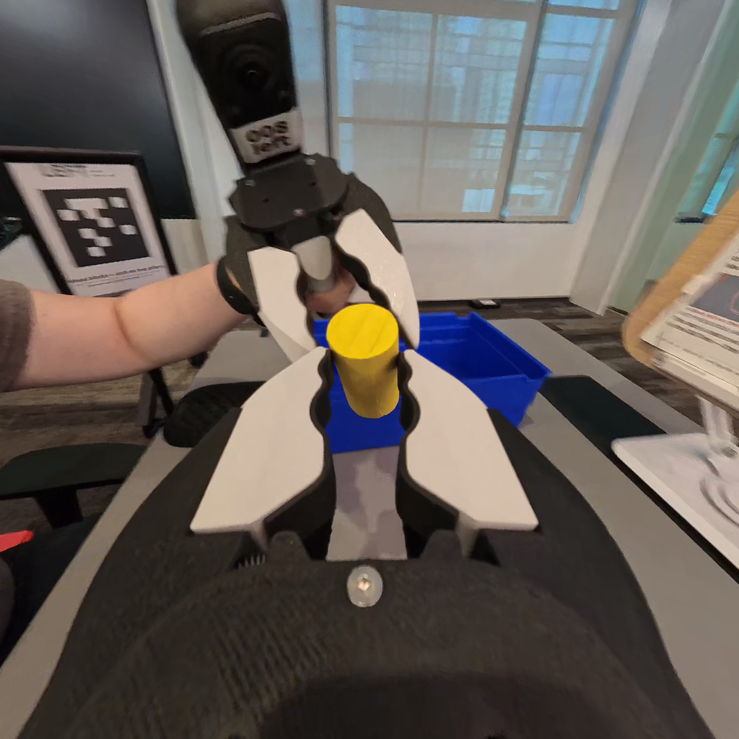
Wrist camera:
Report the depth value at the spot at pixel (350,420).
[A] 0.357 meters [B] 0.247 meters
A

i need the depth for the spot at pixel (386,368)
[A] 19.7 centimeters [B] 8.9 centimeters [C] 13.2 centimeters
C

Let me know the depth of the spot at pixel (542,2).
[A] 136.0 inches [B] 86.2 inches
B

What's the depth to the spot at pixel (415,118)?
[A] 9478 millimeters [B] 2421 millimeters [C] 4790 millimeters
B

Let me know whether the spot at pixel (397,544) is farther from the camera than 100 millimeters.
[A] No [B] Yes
B

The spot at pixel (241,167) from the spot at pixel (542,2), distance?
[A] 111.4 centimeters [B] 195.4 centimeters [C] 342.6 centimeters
C

